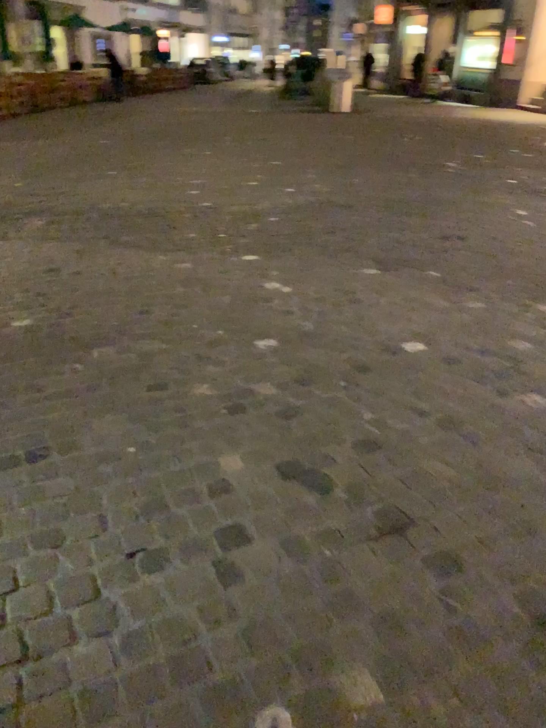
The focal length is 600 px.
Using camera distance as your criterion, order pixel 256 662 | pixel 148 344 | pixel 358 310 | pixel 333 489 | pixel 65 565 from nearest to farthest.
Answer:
pixel 256 662 → pixel 65 565 → pixel 333 489 → pixel 148 344 → pixel 358 310

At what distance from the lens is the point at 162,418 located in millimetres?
2285

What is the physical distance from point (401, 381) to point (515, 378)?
0.50m

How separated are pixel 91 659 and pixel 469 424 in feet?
5.01

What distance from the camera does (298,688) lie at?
131cm

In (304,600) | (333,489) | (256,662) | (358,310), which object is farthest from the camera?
(358,310)

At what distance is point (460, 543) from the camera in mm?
1715

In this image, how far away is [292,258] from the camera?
13.2 ft

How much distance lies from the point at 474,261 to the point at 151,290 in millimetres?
2107

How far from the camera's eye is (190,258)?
13.2 feet

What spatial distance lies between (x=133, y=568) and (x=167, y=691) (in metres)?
0.37

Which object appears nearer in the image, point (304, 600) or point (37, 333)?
point (304, 600)

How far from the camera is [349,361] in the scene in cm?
271

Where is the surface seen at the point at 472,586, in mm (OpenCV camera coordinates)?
(523, 600, 1576)

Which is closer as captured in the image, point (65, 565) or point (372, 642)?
point (372, 642)

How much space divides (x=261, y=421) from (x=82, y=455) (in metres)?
0.65

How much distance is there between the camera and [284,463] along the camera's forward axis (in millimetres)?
2039

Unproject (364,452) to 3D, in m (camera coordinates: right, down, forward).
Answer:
(0.32, 0.33, 2.10)

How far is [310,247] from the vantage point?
4.25 m

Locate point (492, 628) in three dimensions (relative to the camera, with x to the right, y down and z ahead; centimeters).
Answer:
(53, 66, 146)

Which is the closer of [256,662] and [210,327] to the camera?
[256,662]

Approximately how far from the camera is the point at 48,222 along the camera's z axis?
4.85 m

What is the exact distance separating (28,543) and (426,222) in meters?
3.98
